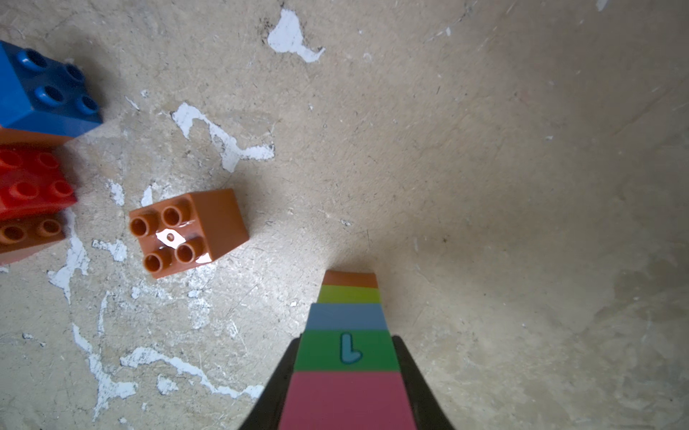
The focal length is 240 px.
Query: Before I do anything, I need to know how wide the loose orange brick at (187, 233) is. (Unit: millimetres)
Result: 31 mm
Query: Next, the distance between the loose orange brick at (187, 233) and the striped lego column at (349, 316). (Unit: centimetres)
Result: 8.1 cm
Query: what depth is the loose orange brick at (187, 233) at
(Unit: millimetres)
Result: 110 mm
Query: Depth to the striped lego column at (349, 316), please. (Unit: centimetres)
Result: 9.8 cm
